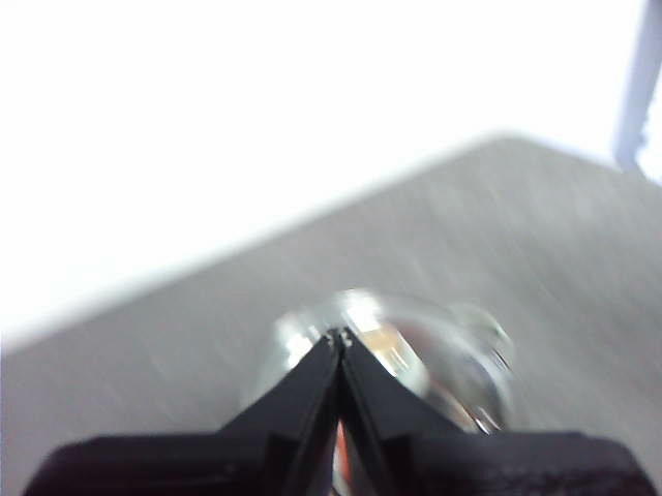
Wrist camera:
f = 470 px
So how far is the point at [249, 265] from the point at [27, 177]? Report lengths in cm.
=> The 3D distance between the point at [249, 265] and the point at [27, 177] comes to 35.7cm.
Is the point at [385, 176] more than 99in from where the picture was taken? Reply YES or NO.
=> NO
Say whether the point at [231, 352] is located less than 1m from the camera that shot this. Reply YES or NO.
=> YES
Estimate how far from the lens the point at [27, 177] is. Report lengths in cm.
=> Relative to the camera, the point at [27, 177] sits at a depth of 65.4cm.
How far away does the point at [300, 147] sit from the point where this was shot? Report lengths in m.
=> Seen from the camera, the point at [300, 147] lies at a depth of 0.869m.
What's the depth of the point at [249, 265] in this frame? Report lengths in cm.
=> The point at [249, 265] has a depth from the camera of 84.7cm.
